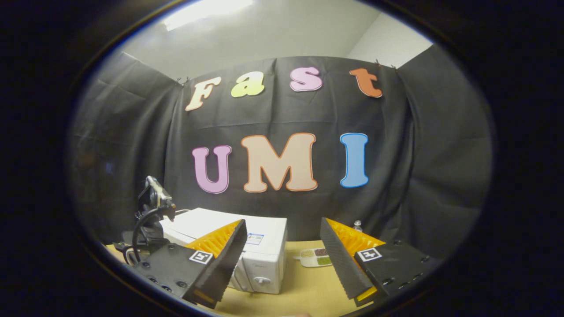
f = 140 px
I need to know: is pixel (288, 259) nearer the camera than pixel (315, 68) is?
yes
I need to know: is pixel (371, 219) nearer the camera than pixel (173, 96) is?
yes
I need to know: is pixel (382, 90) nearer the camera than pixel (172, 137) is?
yes
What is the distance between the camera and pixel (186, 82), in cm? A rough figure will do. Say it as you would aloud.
eighty-four centimetres
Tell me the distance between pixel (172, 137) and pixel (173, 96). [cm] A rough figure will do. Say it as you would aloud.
forty-four centimetres
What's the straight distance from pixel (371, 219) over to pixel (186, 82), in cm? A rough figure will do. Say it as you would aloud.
one hundred eighty-one centimetres
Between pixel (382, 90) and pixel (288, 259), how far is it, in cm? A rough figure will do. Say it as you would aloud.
one hundred seventeen centimetres
